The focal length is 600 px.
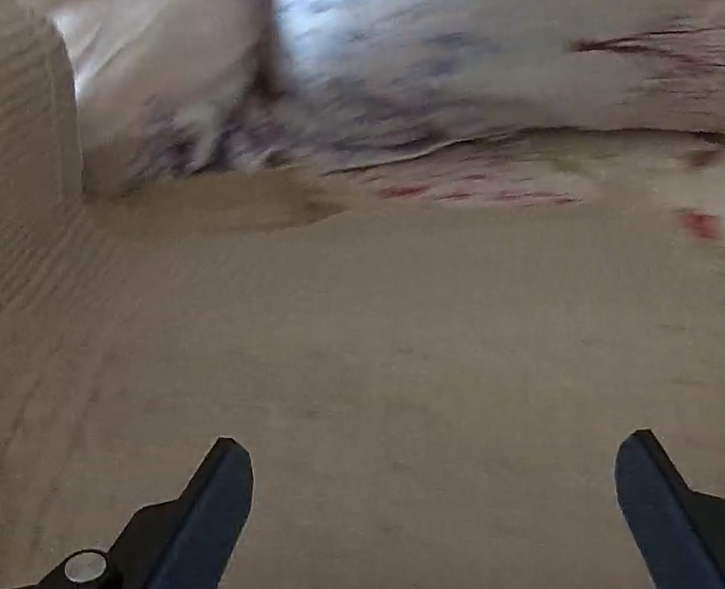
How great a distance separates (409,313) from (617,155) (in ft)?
0.46

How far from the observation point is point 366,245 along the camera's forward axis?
0.23m

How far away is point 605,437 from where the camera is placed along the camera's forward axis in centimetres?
15.4

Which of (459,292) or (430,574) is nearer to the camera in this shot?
(430,574)

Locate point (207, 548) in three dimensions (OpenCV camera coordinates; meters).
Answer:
(-0.026, 0.040, 0.088)

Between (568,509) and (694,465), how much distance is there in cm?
4.6

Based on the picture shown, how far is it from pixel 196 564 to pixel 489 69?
22.8 centimetres

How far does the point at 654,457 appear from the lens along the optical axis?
92 mm

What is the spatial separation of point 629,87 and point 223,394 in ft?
0.69

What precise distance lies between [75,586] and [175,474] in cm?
10.7

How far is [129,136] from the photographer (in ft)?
0.88

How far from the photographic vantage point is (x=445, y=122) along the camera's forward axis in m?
0.27

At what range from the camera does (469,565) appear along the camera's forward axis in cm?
13.6

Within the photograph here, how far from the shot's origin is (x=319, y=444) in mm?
172

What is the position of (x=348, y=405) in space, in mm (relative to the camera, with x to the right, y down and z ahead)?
(-4, 34, 181)

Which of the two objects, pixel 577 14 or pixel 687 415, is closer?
pixel 687 415

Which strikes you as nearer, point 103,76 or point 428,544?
point 428,544

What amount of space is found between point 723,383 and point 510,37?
164 mm

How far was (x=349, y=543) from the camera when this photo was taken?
0.482 ft

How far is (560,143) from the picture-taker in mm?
274

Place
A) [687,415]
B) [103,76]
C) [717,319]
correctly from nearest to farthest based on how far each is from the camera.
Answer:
[687,415] < [717,319] < [103,76]

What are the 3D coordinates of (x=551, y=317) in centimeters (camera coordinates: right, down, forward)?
(6.3, 0.8, 19.5)

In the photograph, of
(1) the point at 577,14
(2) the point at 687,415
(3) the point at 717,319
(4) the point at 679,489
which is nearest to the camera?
(4) the point at 679,489
